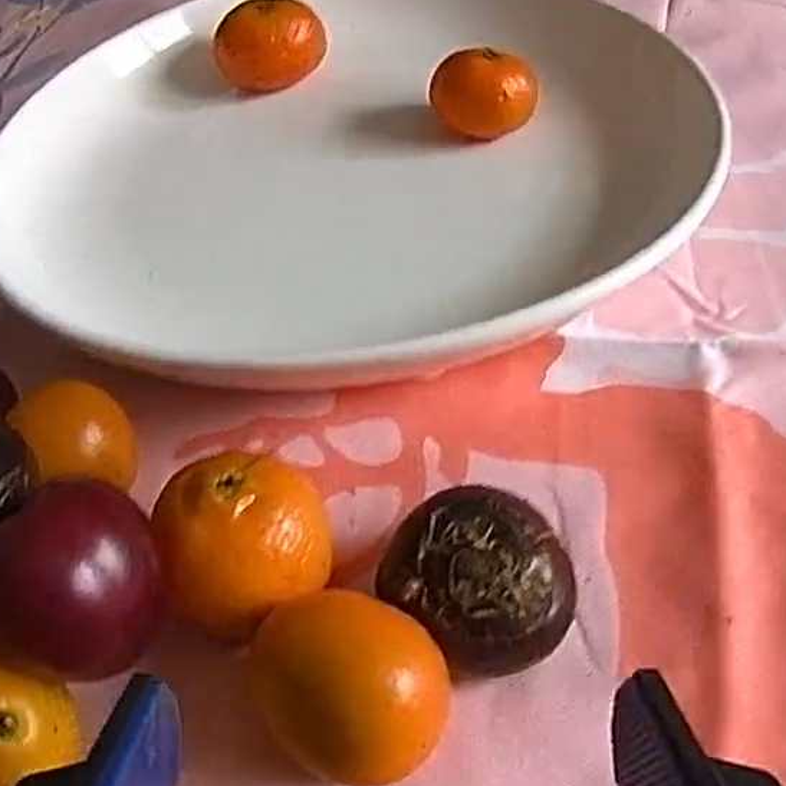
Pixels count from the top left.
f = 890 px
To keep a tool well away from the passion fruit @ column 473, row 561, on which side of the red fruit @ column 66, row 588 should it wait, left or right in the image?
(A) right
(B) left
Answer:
(B)
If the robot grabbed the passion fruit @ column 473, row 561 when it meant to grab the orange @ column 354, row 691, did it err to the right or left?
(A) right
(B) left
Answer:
(A)
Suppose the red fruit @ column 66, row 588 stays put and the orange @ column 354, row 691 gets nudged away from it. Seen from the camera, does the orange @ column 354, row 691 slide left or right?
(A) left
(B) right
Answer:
(B)
